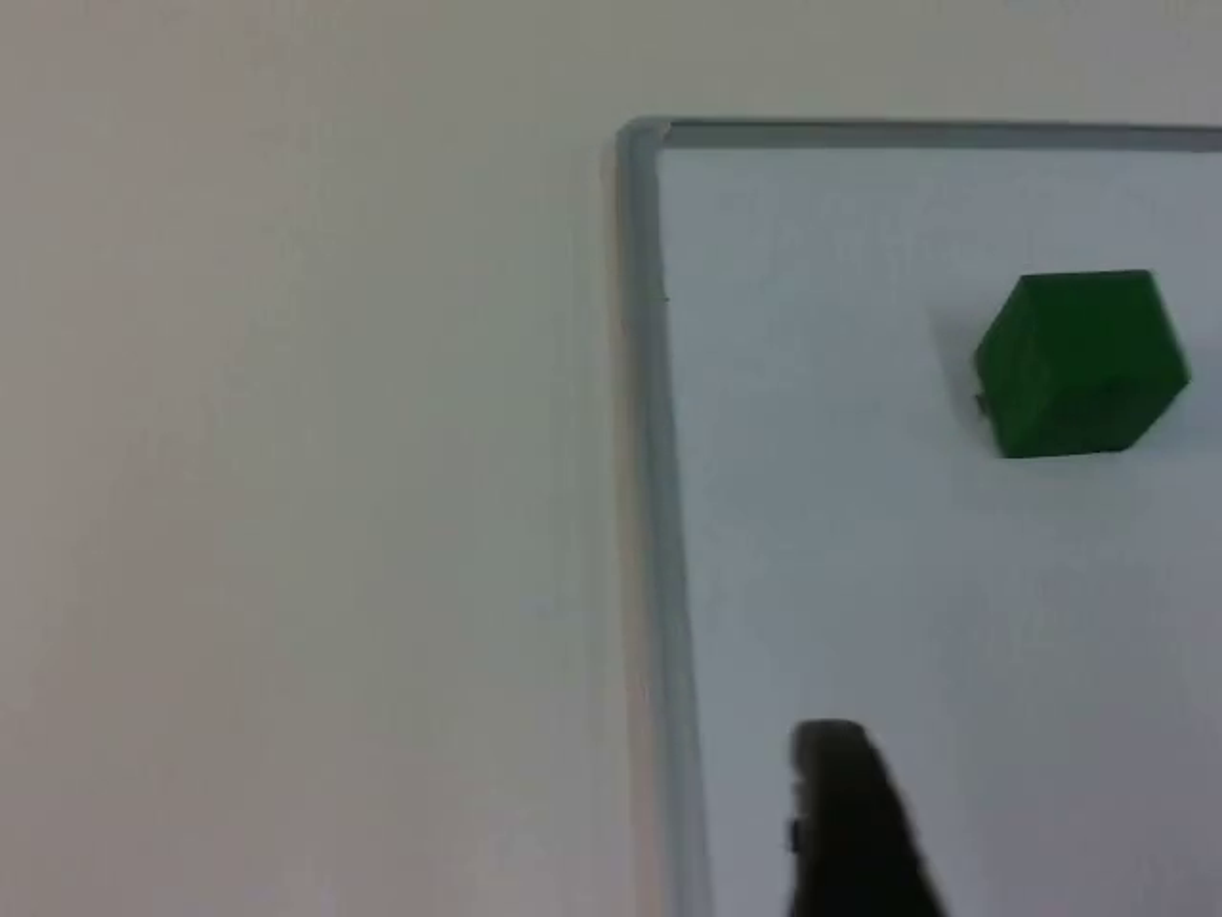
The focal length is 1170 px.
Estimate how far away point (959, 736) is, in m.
0.389
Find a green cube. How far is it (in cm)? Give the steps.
Position in the image: (1079, 358)
Opposite edges: (978, 369), (1182, 358)
Size in the image = sqrt((1182 - 978)^2 + (369 - 358)^2) = 204 px
Physical size ≈ 7.1 cm
Distance from the camera = focal length * physical size / size in the image = 1170 * 7.1 / 204 = 40.7 cm
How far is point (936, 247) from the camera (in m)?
0.495
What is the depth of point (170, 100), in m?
0.494
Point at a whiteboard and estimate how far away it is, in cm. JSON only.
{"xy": [1012, 616], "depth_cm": 41.2}
